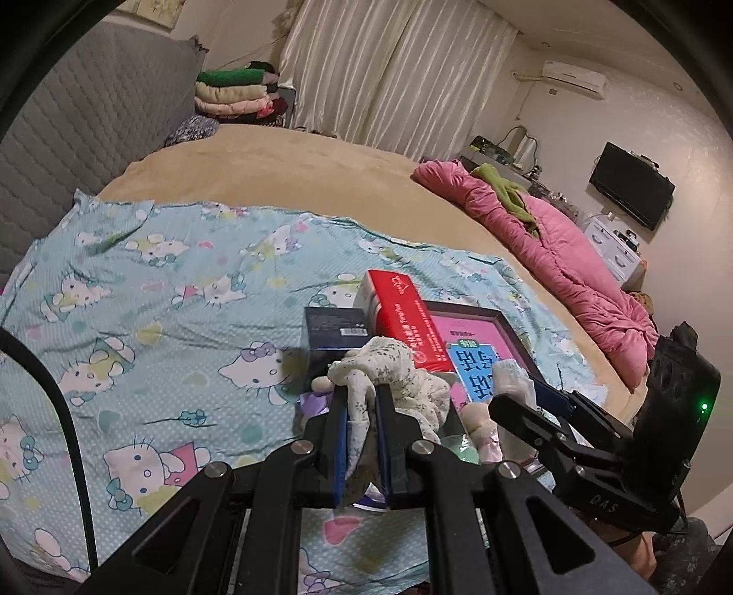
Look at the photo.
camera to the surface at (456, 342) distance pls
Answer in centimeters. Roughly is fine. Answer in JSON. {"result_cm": 44}
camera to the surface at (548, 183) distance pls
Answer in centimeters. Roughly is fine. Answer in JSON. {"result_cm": 219}
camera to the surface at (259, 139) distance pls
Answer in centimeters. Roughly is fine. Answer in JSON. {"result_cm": 104}
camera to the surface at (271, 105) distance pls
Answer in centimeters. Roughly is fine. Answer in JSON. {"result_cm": 139}
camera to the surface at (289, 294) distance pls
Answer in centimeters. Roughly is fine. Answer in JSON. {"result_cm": 42}
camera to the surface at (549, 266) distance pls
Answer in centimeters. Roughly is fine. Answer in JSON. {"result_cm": 80}
